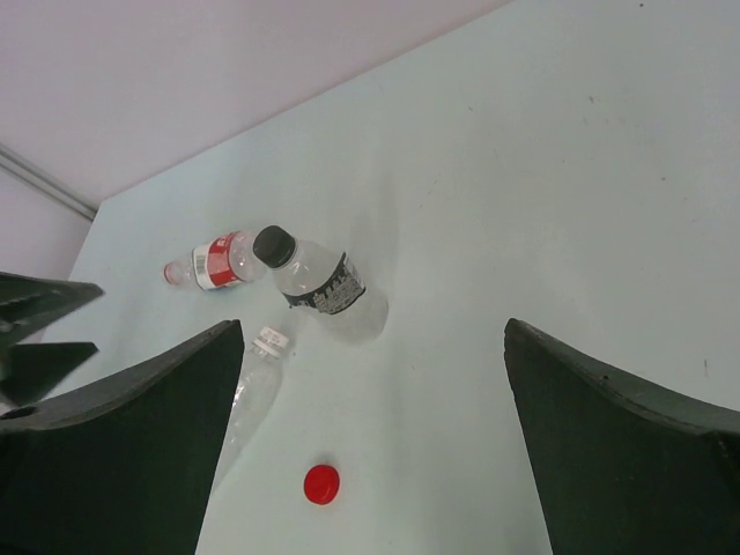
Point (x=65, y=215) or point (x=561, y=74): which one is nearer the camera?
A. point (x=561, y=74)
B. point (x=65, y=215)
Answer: A
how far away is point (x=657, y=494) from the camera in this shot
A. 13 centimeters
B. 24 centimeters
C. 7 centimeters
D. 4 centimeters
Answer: C
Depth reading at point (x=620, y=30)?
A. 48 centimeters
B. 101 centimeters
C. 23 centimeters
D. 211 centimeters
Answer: A
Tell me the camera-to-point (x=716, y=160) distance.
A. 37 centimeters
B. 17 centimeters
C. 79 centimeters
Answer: A
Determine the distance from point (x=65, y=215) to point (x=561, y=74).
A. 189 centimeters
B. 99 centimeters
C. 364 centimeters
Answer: B
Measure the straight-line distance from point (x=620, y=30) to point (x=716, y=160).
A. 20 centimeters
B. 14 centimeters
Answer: A
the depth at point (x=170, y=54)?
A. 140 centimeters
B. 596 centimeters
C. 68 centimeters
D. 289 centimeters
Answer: C
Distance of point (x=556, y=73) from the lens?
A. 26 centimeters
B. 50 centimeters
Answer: B
